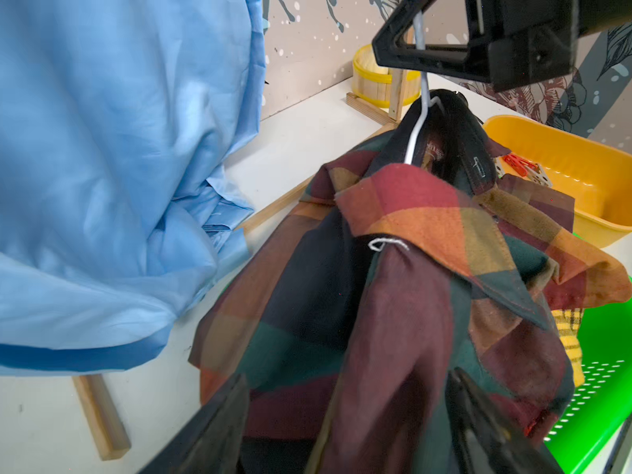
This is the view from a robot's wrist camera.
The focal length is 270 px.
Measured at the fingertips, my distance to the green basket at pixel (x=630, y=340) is 0.307 m.
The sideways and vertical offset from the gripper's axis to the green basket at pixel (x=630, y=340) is 0.265 m right and 0.106 m down.
